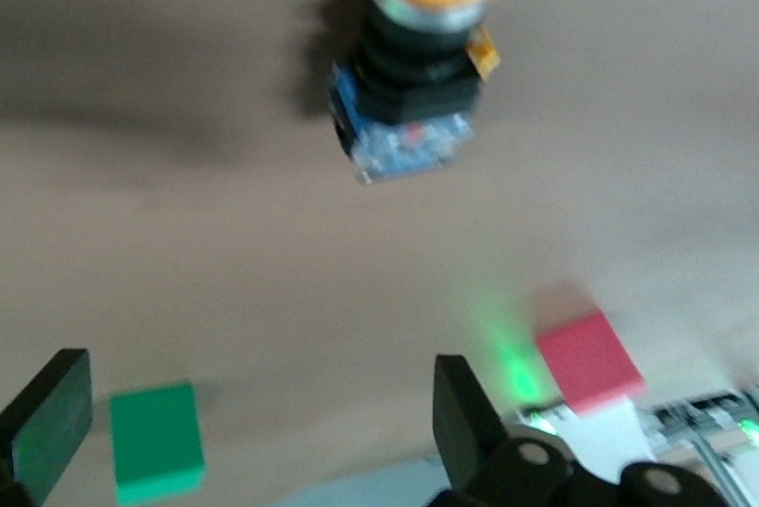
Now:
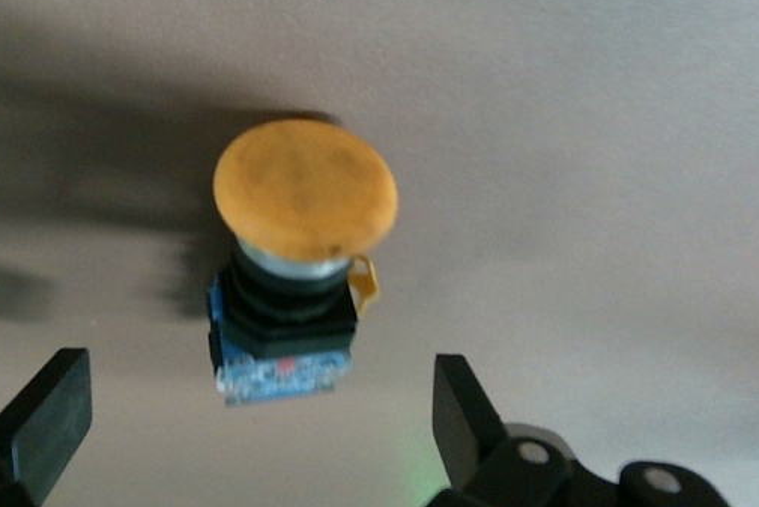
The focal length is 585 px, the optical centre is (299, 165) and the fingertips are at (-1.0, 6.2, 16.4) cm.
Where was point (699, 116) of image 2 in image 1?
out of view
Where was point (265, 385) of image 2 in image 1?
[395, 158]
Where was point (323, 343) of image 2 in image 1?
[450, 106]
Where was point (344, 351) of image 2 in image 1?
[467, 116]
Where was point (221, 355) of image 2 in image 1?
[354, 132]
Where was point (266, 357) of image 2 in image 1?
[399, 124]
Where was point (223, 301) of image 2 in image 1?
[354, 78]
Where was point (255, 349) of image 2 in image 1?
[389, 116]
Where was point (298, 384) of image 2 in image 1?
[423, 156]
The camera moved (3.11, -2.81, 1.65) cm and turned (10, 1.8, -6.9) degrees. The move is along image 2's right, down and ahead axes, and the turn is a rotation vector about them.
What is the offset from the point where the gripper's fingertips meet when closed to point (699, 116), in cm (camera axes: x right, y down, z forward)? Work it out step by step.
Same point in image 1: out of view, so can't triangulate
Depth by eye ≈ 16.4 cm
Right of the camera ≈ 11.4 cm
Down from the camera ≈ -1.4 cm
From the fingertips = (right, down, depth) - fingertips = (11.4, -1.4, 16.4) - (-1.0, 6.2, 16.4) = (12.4, -7.6, 0.0) cm
Between the fingers? no
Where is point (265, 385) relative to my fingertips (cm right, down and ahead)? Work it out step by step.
Same point in image 1: (395, 158)
Lens distortion: small
Corrected for the turn = (395, 158) rotated by (-10, -1.8, 6.9) degrees = (371, 271)
Parallax in y = 271 - 385 = -114 px
Pixels from centre = 271 - 165 = 106 px
Depth = (focal length × move down - pixels from centre × move ahead) / parallax = (585 × (-2.81) - 106 × 1.65) / (-114) = (-1643.85 - 174.9) / (-114) = -1818.75 / (-114) = 16.0 cm
Right of the camera = (x - centre x) × depth / focal length = (265 - 299) × 16.0 / 585 = -0.9 cm
Down from the camera = (y - centre y) × depth / focal length = (385 - 165) × 16.0 / 585 = 6.0 cm
From the fingertips = (right, down, depth) - fingertips = (-0.9, 6.0, 16.0) - (-1.0, 6.2, 16.4) = (0.1, -0.2, -0.4) cm
Between the fingers? yes
